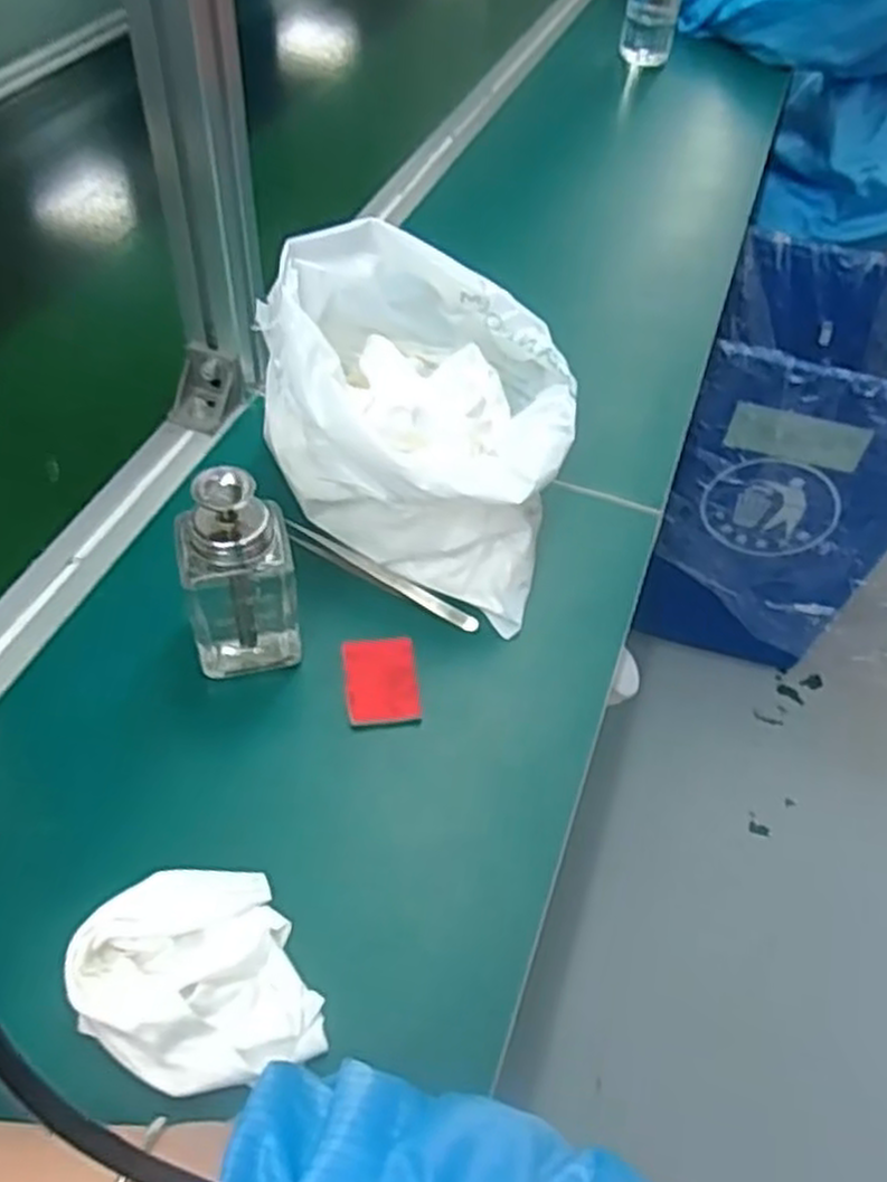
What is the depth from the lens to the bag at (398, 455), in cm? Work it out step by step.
Opposite edges: (257, 311), (551, 485)
Real span across the line of sight ≈ 20.4 cm
Span in the image = sqrt((551 - 257)^2 + (485 - 311)^2) = 342 px
Focal length ≈ 870 px
Distance from the camera = focal length * real span / span in the image = 870 * 20.4 / 342 = 51.9 cm
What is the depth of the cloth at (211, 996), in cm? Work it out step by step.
Opposite edges: (66, 996), (322, 996)
Real span across the line of sight ≈ 10.8 cm
Span in the image = 322 - 66 = 256 px
Distance from the camera = focal length * real span / span in the image = 870 * 10.8 / 256 = 36.7 cm
